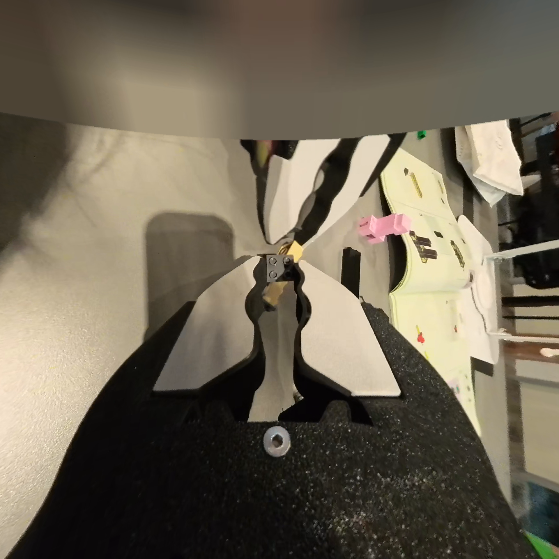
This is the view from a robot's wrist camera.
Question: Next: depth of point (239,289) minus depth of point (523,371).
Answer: My estimate is -256.9cm.

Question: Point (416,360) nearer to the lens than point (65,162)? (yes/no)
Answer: Yes

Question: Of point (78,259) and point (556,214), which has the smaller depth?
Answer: Point (78,259) is closer to the camera.

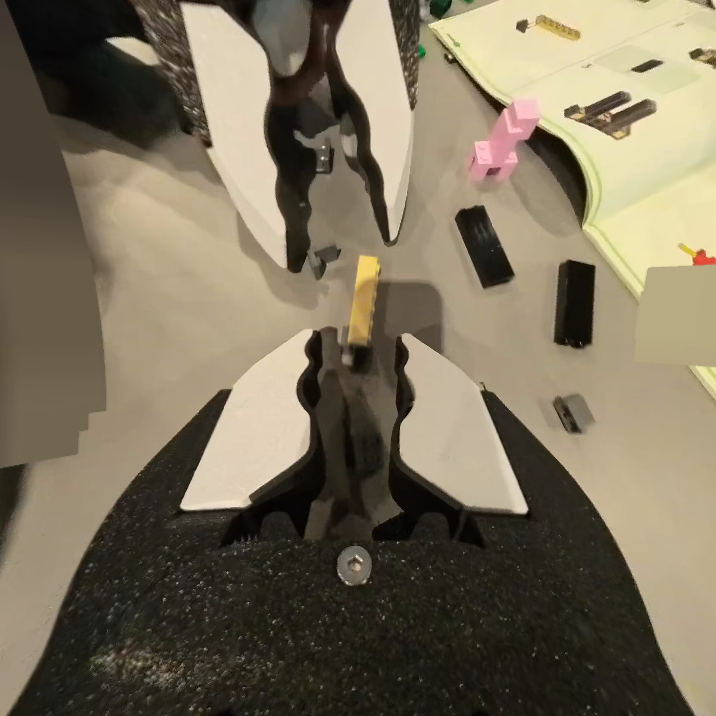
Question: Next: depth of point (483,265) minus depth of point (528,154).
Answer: My estimate is -2.8cm.

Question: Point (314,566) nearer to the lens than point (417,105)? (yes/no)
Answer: Yes

